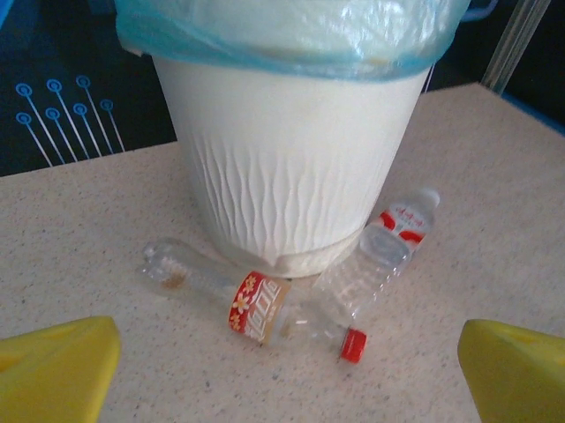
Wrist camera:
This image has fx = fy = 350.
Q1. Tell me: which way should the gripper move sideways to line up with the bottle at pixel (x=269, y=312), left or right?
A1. left

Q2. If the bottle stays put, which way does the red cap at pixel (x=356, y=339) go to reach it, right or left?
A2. left

